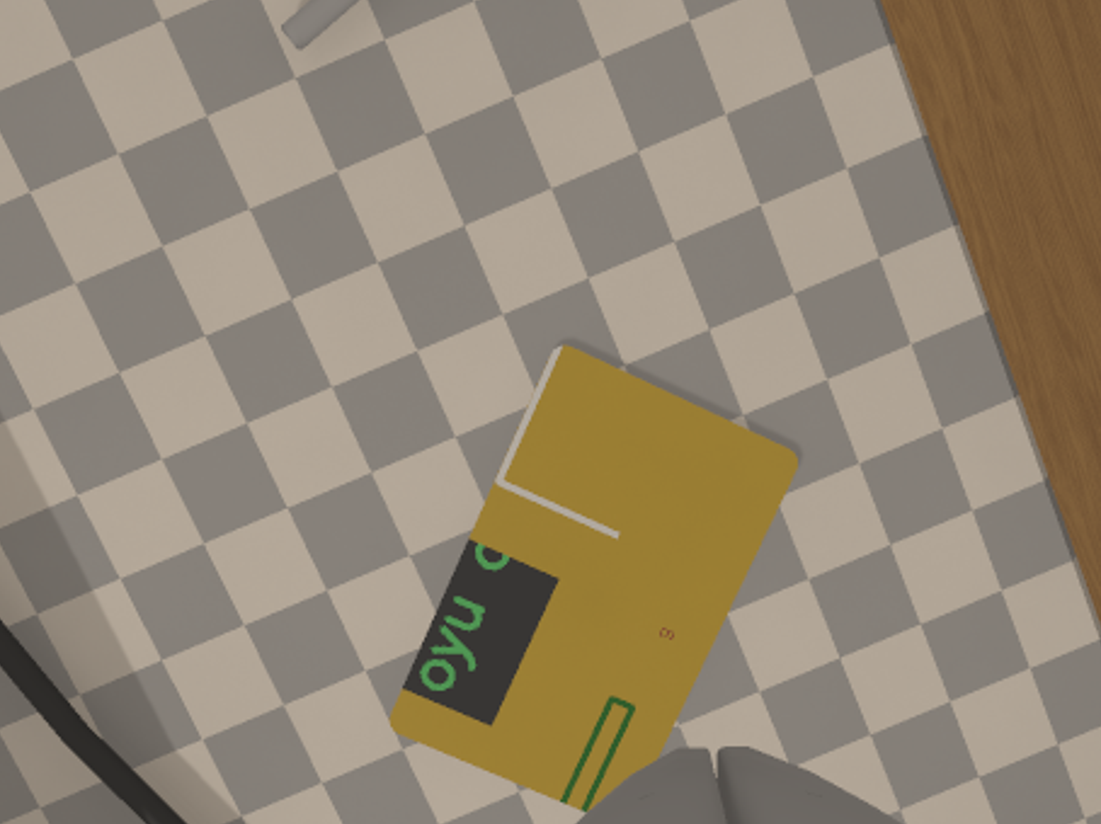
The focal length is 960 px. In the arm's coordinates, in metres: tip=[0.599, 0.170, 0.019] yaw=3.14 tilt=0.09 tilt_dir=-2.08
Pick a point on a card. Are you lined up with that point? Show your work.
Card: pixel (592, 582)
Spot straight below the gripper: (670, 641)
Gap right in the image ≈ -0.016 m
Gap up in the image ≈ 0.012 m
Image right, in the arm's axes = (cos(yaw), sin(yaw)) = (cos(3.14), sin(3.14)) = (-1.000, 0.002)
Image up, in the arm's axes = (-sin(yaw), cos(yaw)) = (-0.002, -1.000)
Move = gap right × image right + gap up × image up = -0.016 × (-1.000, 0.002) + 0.012 × (-0.002, -1.000) = (0.016, -0.012) m
Goal = tip + move = (0.599, 0.170) + (0.016, -0.012) = (0.615, 0.158) m
Length of the move = √(0.016² + (-0.012)²) = 0.02000 m
Lined up (within 0.02 m)? 0.02000 ≥ 0.02, so no
